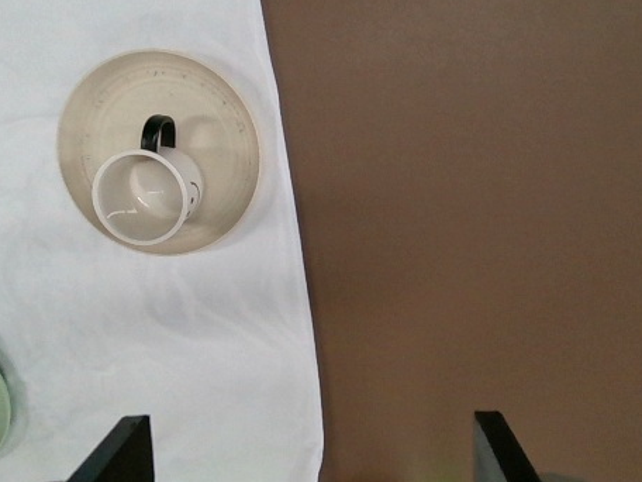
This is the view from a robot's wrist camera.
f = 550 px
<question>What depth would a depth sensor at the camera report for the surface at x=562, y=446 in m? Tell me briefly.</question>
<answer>Close to 0.685 m.</answer>
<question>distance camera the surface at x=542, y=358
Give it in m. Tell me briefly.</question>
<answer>Depth: 0.658 m.</answer>
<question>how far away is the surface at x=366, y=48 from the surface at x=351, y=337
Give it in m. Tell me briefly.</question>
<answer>Just about 0.337 m.</answer>
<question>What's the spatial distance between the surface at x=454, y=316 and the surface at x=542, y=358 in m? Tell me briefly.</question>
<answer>Best guess: 0.124 m.</answer>
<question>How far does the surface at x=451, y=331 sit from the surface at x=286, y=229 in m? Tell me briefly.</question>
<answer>approx 0.234 m</answer>
